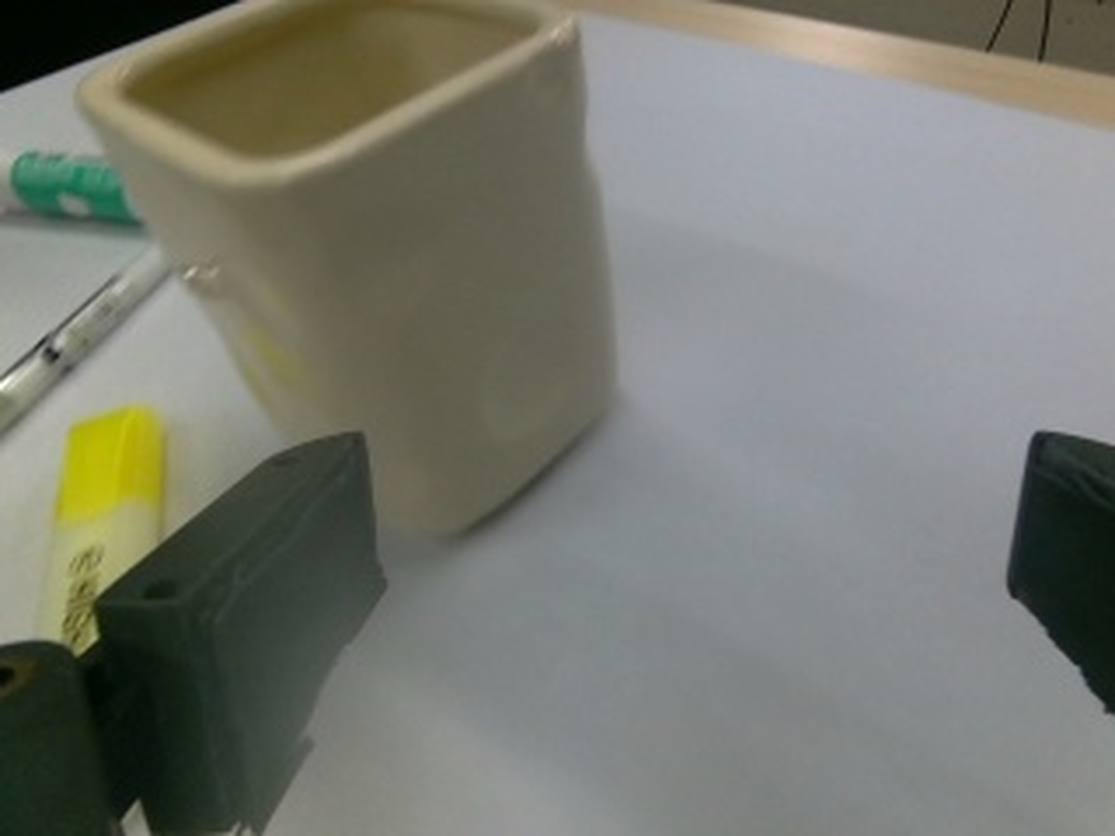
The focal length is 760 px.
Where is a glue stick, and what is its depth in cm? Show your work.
Position in the image: (54, 182)
Edge pixels: (49, 215), (55, 156)
Span in pixels = √((55 − 49)² + (215 − 156)²) = 59 px
Real span ≈ 2.4 cm
Depth = focal length × real span / span in pixels = 760 × 2.4 / 59 = 30.9 cm
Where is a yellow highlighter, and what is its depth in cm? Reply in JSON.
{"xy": [106, 527], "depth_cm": 18.9}
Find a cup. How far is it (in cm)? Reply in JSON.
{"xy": [409, 290], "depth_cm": 13.8}
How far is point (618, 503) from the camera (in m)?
0.20
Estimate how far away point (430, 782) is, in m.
0.15
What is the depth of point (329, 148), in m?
0.12
